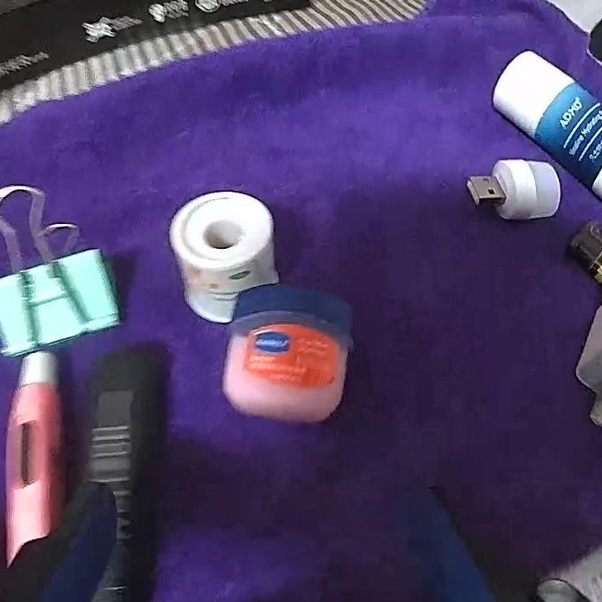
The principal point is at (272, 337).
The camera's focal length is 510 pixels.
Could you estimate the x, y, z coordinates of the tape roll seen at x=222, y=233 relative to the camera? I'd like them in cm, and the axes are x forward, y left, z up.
(14.8, 1.3, 3.7)

